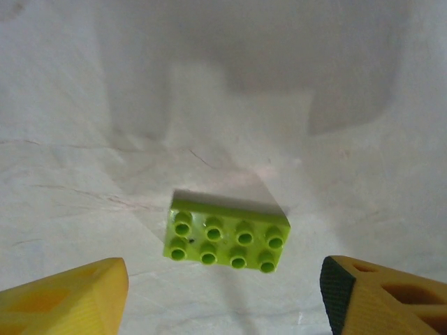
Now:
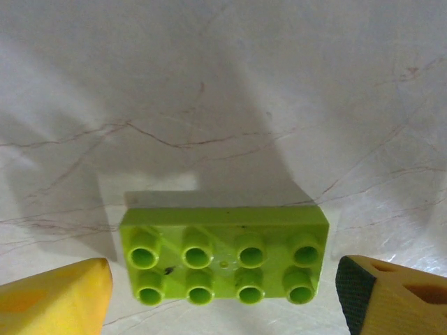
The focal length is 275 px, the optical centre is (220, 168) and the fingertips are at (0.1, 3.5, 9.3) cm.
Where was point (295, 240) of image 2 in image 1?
[270, 233]
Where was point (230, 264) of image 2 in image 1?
[229, 243]
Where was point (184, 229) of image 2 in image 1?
[208, 217]
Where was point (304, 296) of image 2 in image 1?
[269, 268]
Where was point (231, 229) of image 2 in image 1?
[235, 221]
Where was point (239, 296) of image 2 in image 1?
[231, 263]
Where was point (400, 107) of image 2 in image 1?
[338, 170]
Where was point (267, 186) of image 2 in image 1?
[260, 200]
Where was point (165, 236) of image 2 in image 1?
[195, 219]
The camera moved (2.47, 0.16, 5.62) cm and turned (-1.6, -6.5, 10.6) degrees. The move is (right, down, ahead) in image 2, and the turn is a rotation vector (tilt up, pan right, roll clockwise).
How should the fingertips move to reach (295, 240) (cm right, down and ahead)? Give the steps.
Same point in image 1: (270, 233)
Lens distortion: small
Corrected for the turn = (270, 233) rotated by (1.6, 6.5, -10.6) degrees = (313, 213)
Shift in y = 213 - 240 = -27 px
Pixels from centre = 213 - 168 = 45 px
Depth = (focal length × move down - pixels from centre × move ahead) / shift = (275 × 0.16 - 45 × 5.62) / (-27) = (44 - 252.9) / (-27) = -208.9 / (-27) = 7.7 cm
Right of the camera = (x - centre x) × depth / focal length = (295 - 220) × 7.7 / 275 = 2.1 cm
Down from the camera = (y - centre y) × depth / focal length = (240 - 168) × 7.7 / 275 = 2.0 cm
From the fingertips = (right, down, depth) - fingertips = (2.1, 2.0, 7.7) - (0.1, 3.5, 9.3) = (2.0, -1.5, -1.6) cm
If I closed now, would that point be between the fingertips? no
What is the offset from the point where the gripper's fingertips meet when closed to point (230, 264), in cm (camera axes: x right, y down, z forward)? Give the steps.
Same point in image 1: (229, 243)
Lens distortion: small
Corrected for the turn = (229, 243) rotated by (1.6, 6.5, -10.6) degrees = (273, 230)
Shift in x = 273 - 230 = 43 px
Pixels from centre = 273 - 220 = 53 px
Depth = (focal length × move right - pixels from centre × move ahead) / shift = (275 × 2.47 - 53 × 5.62) / 43 = (679.25 - 297.86) / 43 = 381.39 / 43 = 8.9 cm
Right of the camera = (x - centre x) × depth / focal length = (230 - 220) × 8.9 / 275 = 0.3 cm
Down from the camera = (y - centre y) × depth / focal length = (264 - 168) × 8.9 / 275 = 3.1 cm
From the fingertips = (right, down, depth) - fingertips = (0.3, 3.1, 8.9) - (0.1, 3.5, 9.3) = (0.2, -0.4, -0.4) cm
If I closed now, would that point be between the fingertips? yes
